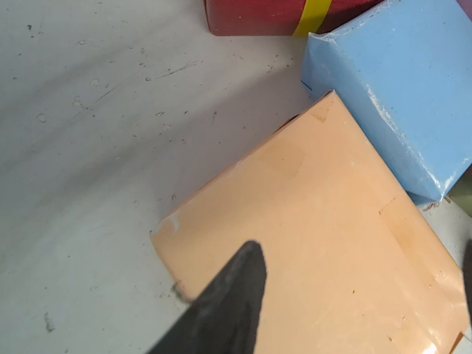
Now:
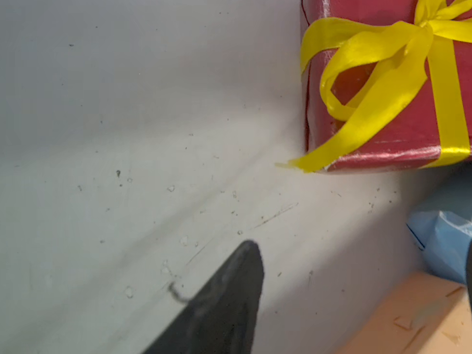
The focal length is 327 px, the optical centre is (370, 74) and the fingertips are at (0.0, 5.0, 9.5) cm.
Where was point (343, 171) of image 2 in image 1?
[236, 24]
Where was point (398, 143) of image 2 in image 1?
out of view
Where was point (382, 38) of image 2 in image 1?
out of view
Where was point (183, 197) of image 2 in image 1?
[93, 50]
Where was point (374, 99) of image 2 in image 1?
out of view
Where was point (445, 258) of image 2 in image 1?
[320, 78]
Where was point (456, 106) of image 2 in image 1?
out of view
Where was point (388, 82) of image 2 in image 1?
out of view
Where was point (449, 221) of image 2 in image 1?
[314, 35]
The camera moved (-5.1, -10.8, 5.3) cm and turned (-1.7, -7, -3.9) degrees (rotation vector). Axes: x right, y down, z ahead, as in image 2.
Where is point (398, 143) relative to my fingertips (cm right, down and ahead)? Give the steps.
Match in image 1: out of view, so can't triangulate
Depth by eye ≈ 17.5 cm
Right of the camera ≈ 1.5 cm
Down from the camera ≈ 3.4 cm
Offset = (right, down, depth) - fingertips = (1.5, 3.4, 17.5) - (0.0, 5.0, 9.5) = (1.5, -1.6, 8.0) cm
Between the fingers? no
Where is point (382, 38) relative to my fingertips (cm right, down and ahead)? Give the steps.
Match in image 1: out of view, so can't triangulate
Depth by eye ≈ 16.8 cm
Right of the camera = (x - centre x) × depth / focal length = (382 - 370) × 16.8 / 327 = 0.6 cm
Down from the camera = (y - centre y) × depth / focal length = (38 - 74) × 16.8 / 327 = -1.8 cm
Offset = (right, down, depth) - fingertips = (0.6, -1.8, 16.8) - (0.0, 5.0, 9.5) = (0.6, -6.8, 7.3) cm
Between the fingers? no
